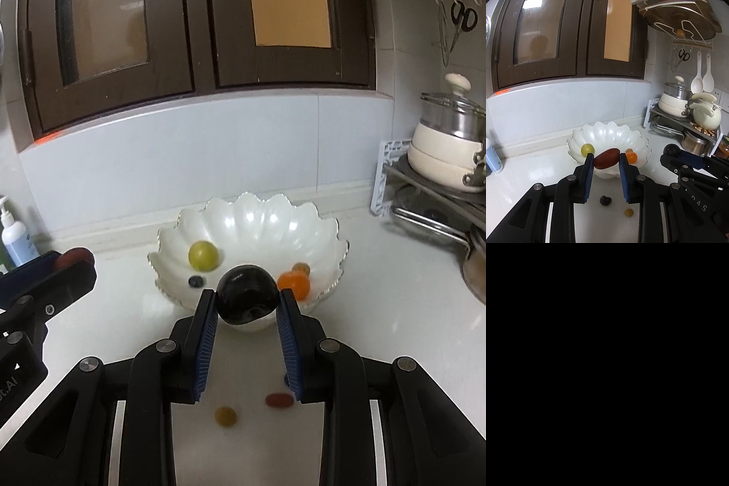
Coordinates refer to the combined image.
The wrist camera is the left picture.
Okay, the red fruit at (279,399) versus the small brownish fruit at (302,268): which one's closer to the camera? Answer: the red fruit
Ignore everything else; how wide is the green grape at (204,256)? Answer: about 4.8 centimetres
